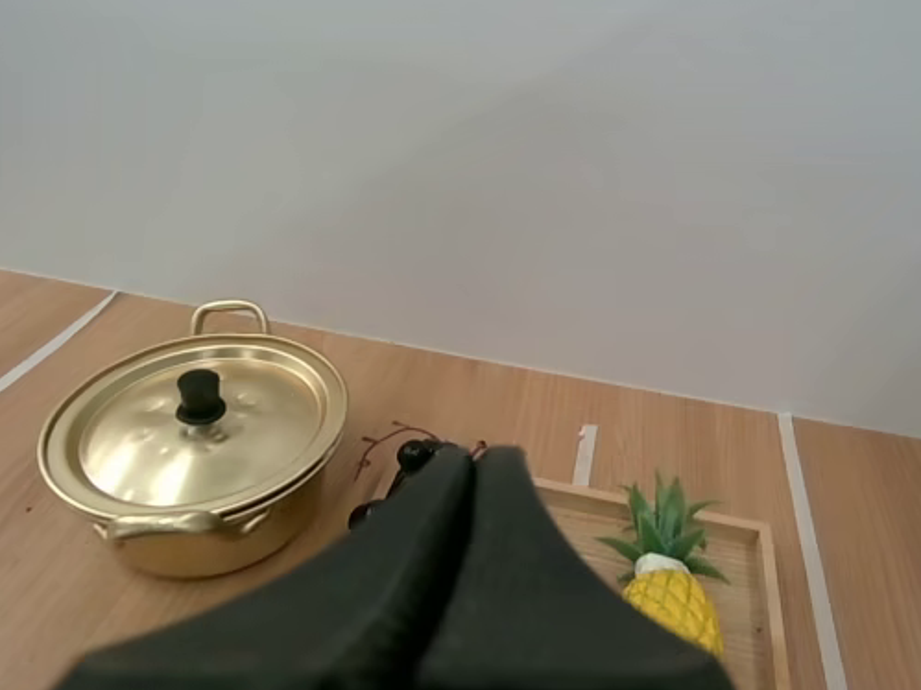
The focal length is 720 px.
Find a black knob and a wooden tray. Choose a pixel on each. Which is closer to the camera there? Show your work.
Black knob: at (202, 406), depth ≈ 42.5 cm
Wooden tray: at (587, 513), depth ≈ 48.9 cm
Compare the depths: 42.5 < 48.9
Answer: black knob
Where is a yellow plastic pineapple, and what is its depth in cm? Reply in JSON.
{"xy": [665, 591], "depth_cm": 37.7}
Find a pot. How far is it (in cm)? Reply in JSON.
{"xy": [194, 449], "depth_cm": 41.2}
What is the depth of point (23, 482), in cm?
46.9
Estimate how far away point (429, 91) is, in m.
0.521
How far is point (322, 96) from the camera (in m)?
0.535
